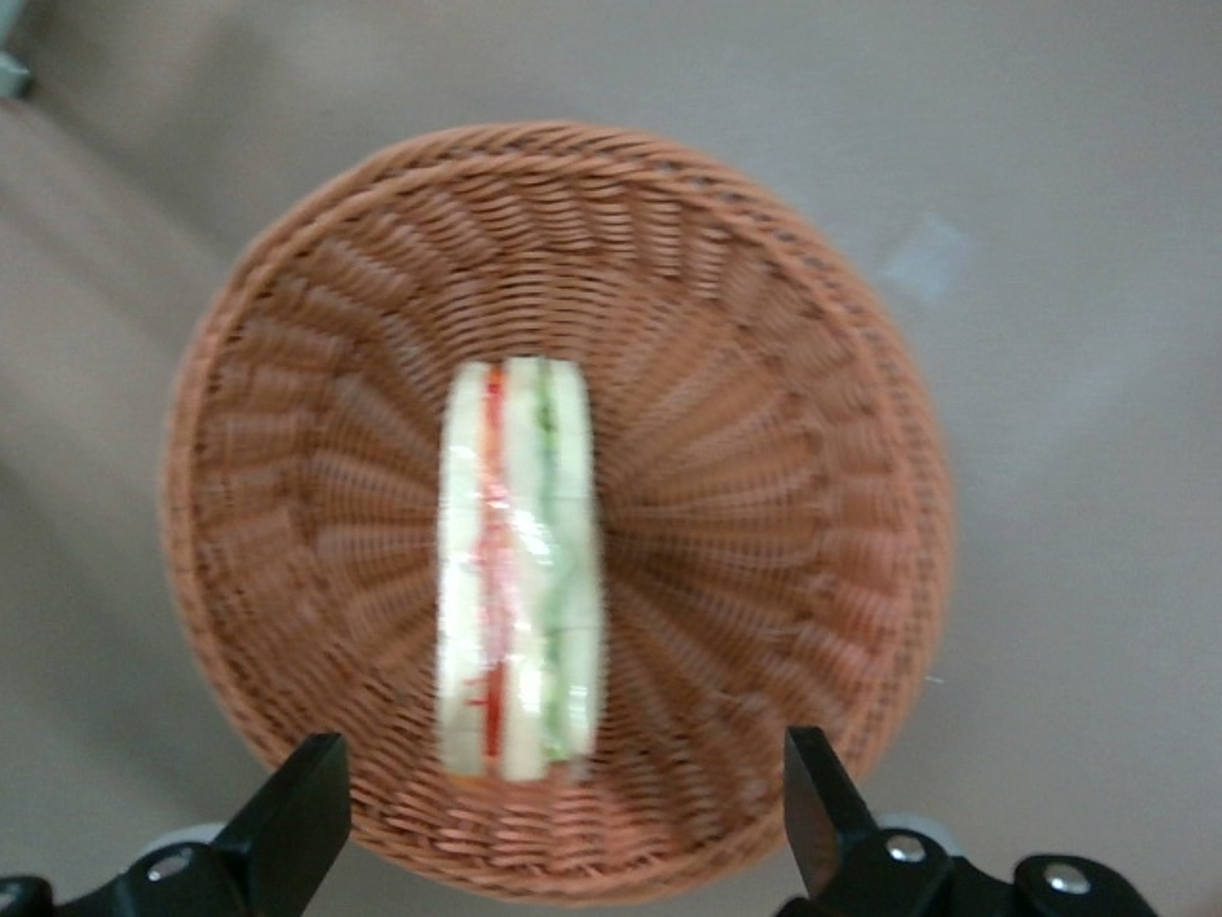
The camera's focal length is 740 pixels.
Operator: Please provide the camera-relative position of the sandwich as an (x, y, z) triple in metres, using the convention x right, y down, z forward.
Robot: (-0.031, 0.029, 0.229)
